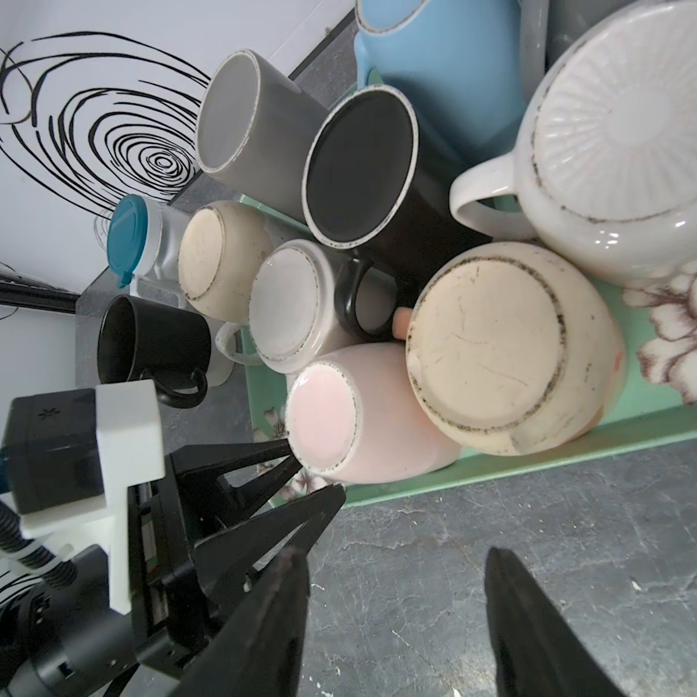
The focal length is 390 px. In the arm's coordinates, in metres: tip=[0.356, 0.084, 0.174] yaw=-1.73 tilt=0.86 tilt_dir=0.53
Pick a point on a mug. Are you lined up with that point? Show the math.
Mug: pixel (362, 416)
Going straight down, the gripper lands at: (558, 477)
Offset right in the picture ≈ -0.059 m
Offset up in the picture ≈ 0.033 m
Picture right, in the arm's axes = (cos(yaw), sin(yaw)) = (cos(-1.73), sin(-1.73)) = (-0.159, -0.987)
Picture up, in the arm's axes = (-sin(yaw), cos(yaw)) = (0.987, -0.159)
Move = offset right × picture right + offset up × picture up = -0.059 × (-0.159, -0.987) + 0.033 × (0.987, -0.159) = (0.042, 0.053) m
Goal = tip + move = (0.356, 0.084) + (0.042, 0.053) = (0.398, 0.137) m
Length of the move = √(0.042² + 0.053²) = 0.068 m
Lined up (within 0.02 m)? 0.068 ≥ 0.02, so no
